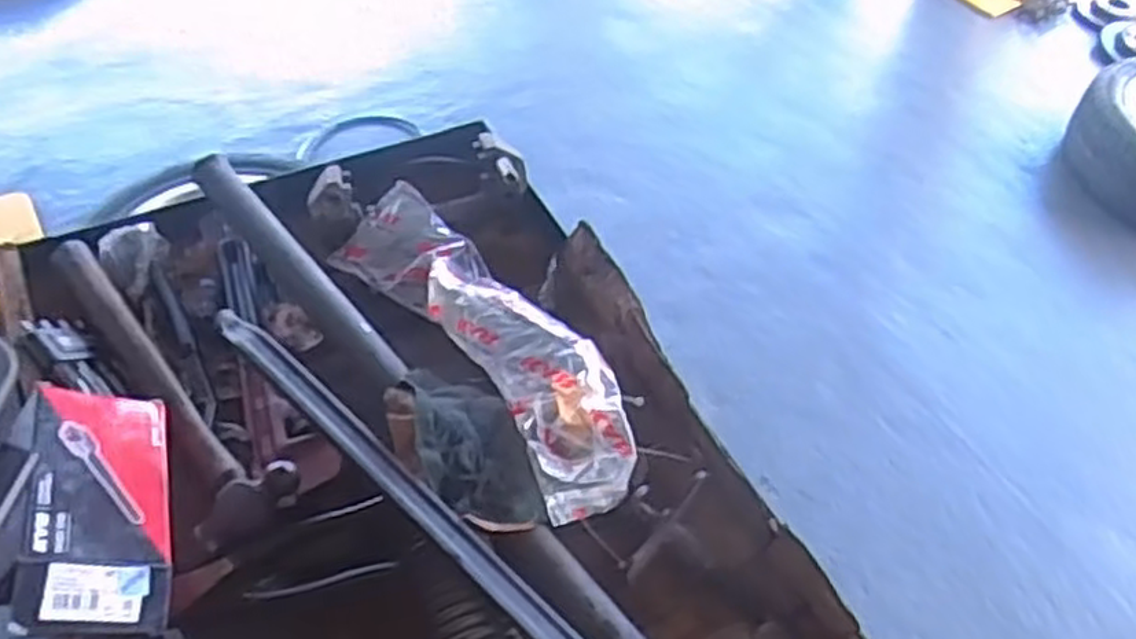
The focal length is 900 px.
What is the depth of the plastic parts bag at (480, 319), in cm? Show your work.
Opposite edges: (328, 257), (616, 506)
Actual span ≈ 31.7 cm
Span in the image = sqrt((616 - 328)^2 + (506 - 257)^2) = 381 px
Distance from the camera = focal length * actual span / span in the image = 900 * 31.7 / 381 = 74.9 cm
